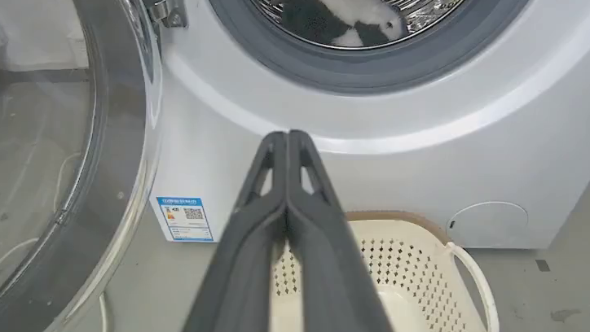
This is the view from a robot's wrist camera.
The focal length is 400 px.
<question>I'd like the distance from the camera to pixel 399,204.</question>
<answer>Around 56.9 cm.</answer>
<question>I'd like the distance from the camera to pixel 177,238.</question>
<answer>Around 66.5 cm.</answer>
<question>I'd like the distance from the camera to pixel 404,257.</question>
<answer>Around 57.3 cm.</answer>
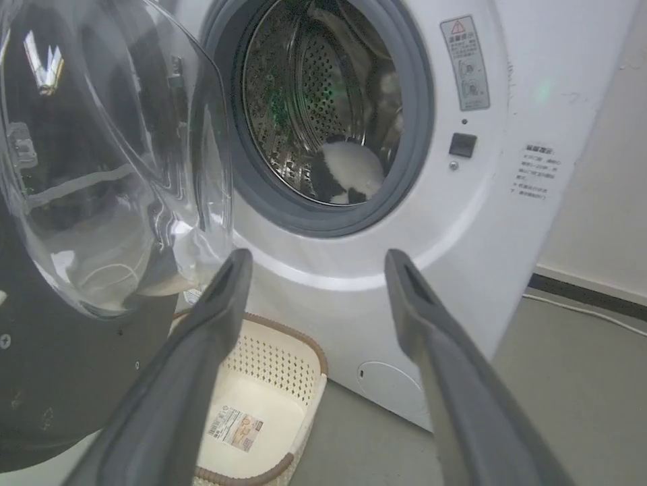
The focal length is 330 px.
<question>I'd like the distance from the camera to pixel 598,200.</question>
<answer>Around 72.7 cm.</answer>
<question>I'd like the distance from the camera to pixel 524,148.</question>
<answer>Around 29.2 cm.</answer>
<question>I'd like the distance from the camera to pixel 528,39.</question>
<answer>Around 25.7 cm.</answer>
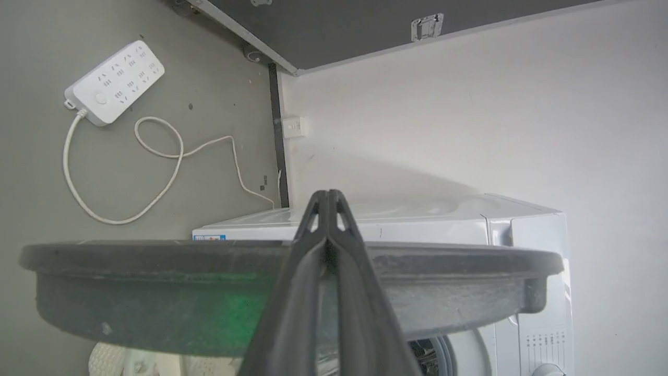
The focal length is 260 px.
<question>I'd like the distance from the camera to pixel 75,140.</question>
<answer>Around 49.0 cm.</answer>
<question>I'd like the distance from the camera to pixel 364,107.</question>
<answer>Around 113.7 cm.</answer>
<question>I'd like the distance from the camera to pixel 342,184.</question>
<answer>Around 113.6 cm.</answer>
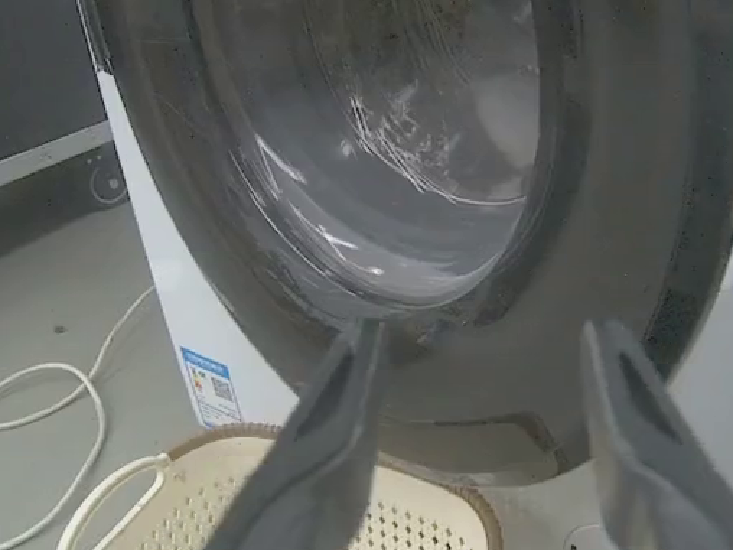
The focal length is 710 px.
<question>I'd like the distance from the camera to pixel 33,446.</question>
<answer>Around 87.1 cm.</answer>
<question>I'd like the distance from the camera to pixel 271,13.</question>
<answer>Around 51.3 cm.</answer>
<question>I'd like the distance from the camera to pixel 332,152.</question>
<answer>Around 54.4 cm.</answer>
